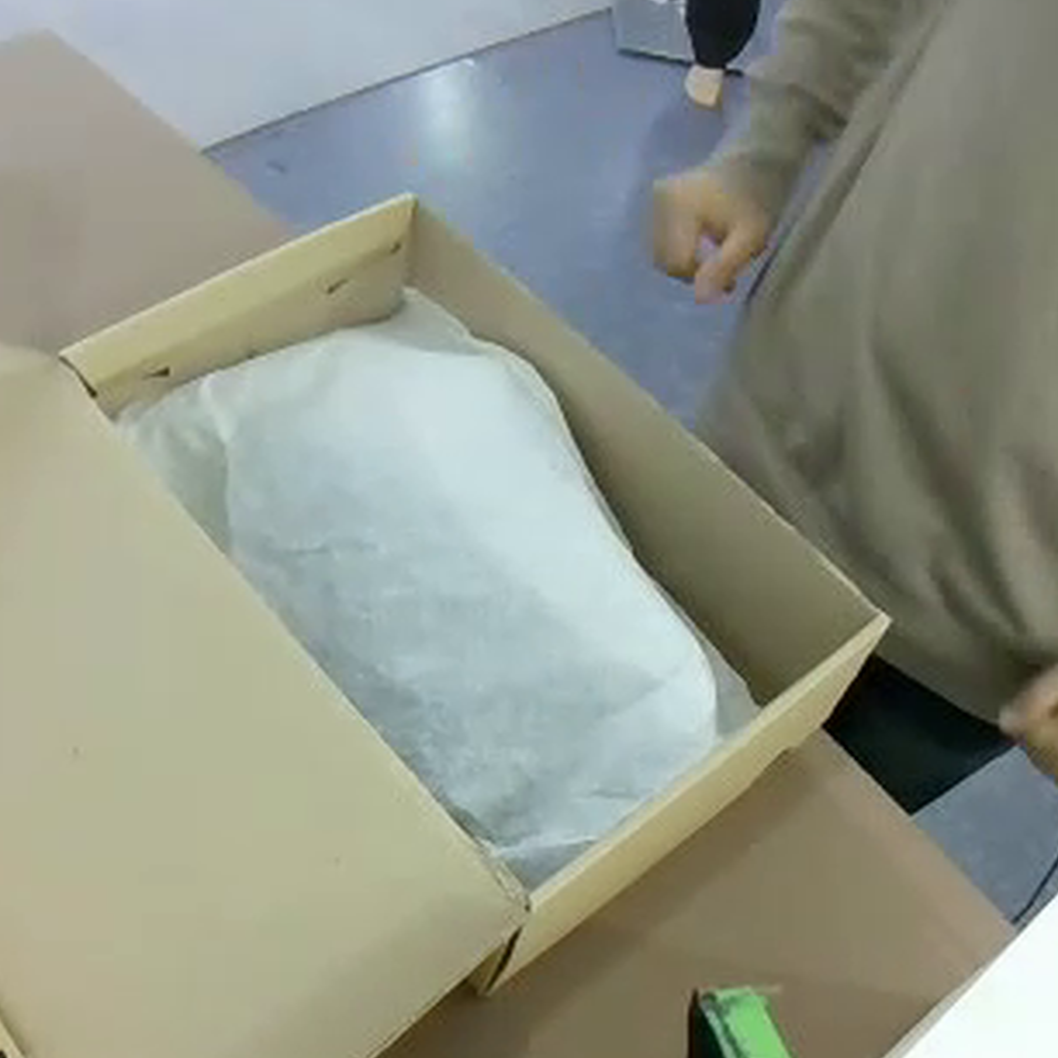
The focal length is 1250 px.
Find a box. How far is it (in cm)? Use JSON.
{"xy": [129, 852], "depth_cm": 48.8}
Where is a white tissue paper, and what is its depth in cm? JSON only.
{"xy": [388, 478], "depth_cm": 56.2}
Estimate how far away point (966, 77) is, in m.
0.502
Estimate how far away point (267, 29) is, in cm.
253.4
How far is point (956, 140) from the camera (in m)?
0.514
